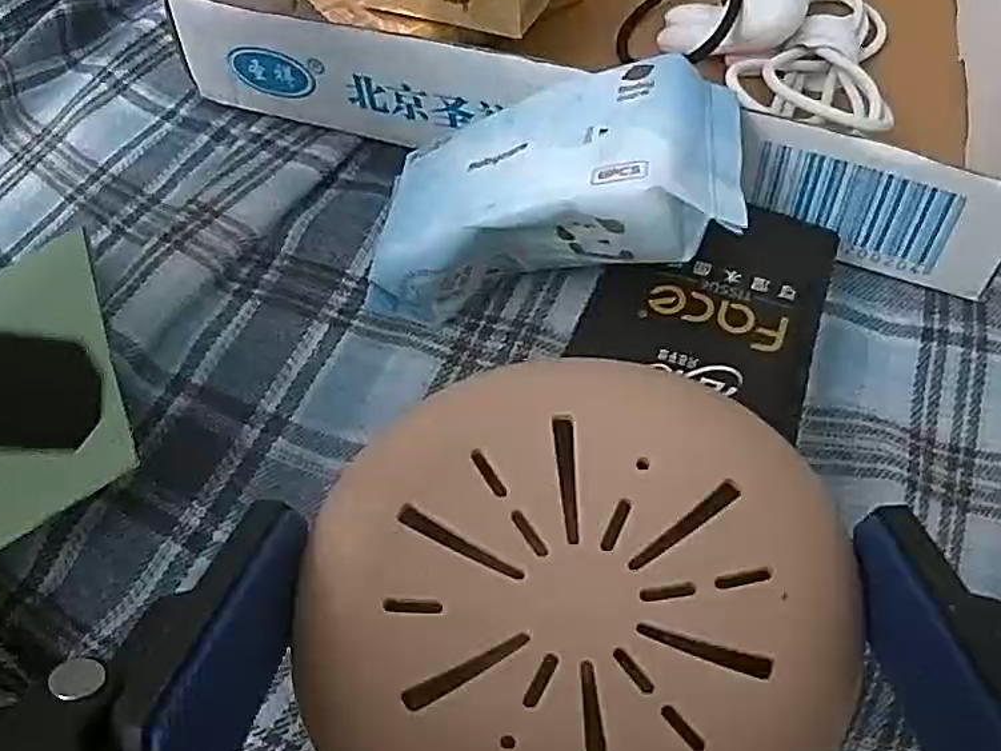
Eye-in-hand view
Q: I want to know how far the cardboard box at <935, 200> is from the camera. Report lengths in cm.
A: 17.3
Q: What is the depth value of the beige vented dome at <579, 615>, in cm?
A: 10.2
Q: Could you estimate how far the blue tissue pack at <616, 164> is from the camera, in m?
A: 0.147
